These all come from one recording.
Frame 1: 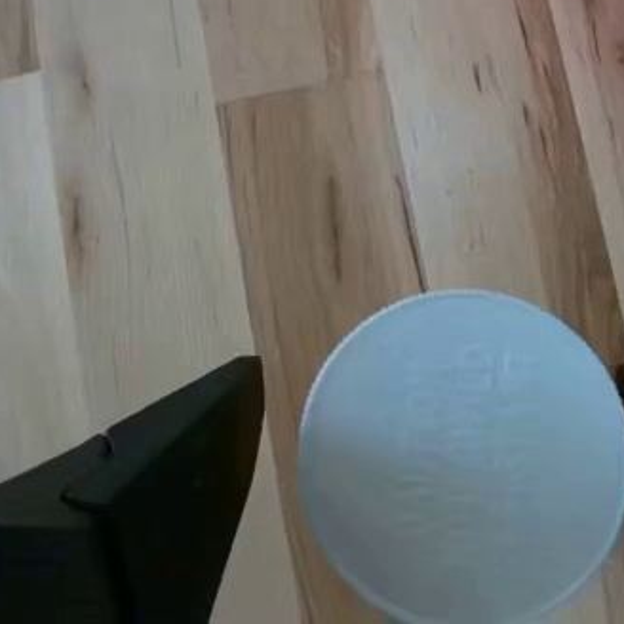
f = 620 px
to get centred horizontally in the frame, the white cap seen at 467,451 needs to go left.
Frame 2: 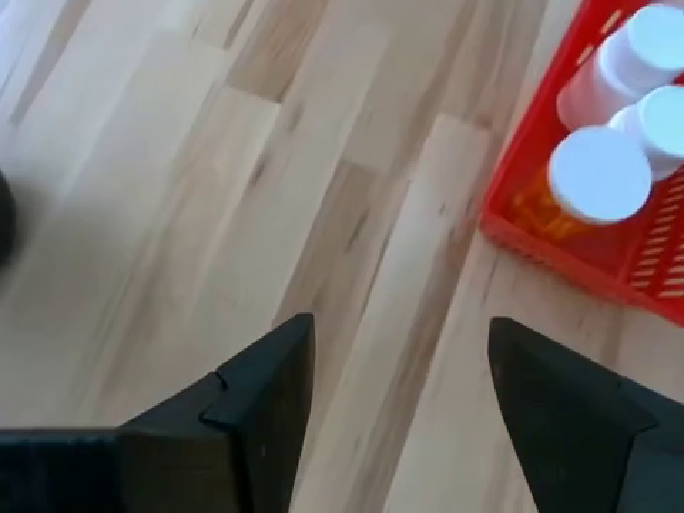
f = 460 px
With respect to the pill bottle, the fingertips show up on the left side of the frame.
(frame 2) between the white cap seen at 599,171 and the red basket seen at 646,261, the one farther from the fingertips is the red basket.
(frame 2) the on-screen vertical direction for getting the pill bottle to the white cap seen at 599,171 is down
